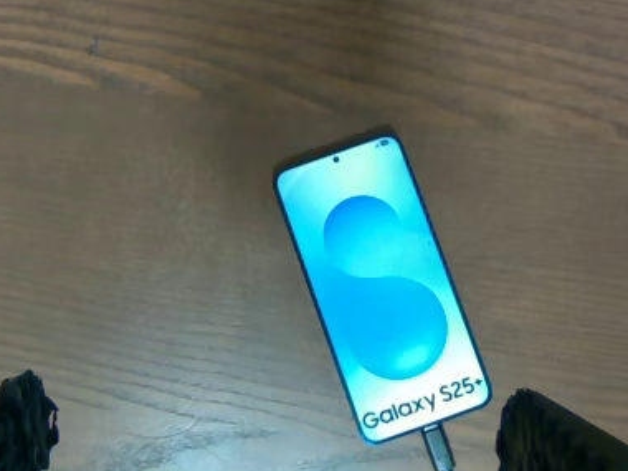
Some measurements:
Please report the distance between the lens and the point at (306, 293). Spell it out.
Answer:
three hundred millimetres
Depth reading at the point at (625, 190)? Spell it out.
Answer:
three hundred eighteen millimetres
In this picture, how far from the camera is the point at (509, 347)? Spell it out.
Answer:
three hundred six millimetres
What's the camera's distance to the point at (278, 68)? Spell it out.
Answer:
three hundred nine millimetres
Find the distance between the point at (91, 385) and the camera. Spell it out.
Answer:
two hundred eighty-eight millimetres
